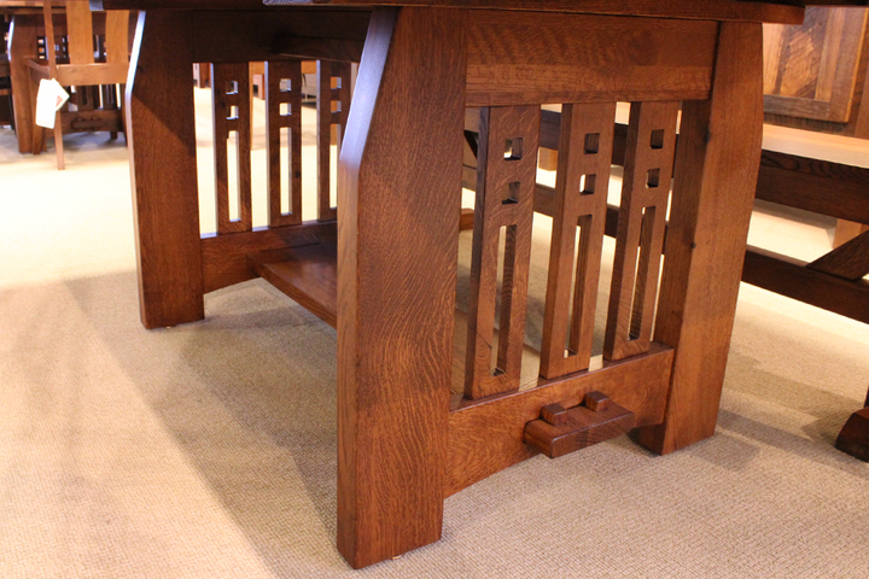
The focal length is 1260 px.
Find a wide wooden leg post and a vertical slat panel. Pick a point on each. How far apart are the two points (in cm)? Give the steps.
Wide wooden leg post: at (396, 282), depth ≈ 166.6 cm
Vertical slat panel: at (489, 220), depth ≈ 174.5 cm
Gap in the image plane ≈ 15.3 cm
Depth gap = 174.5 - 166.6 = 7.9 cm
Total distance = √(gap in the image plane² + depth gap²) = √(15.3² + 7.9²) = 17.2 cm
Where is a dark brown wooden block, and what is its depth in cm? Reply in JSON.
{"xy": [578, 430], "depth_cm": 185.1}
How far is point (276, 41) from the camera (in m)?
2.54
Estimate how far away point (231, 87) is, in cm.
258.4
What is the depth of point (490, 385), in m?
1.83
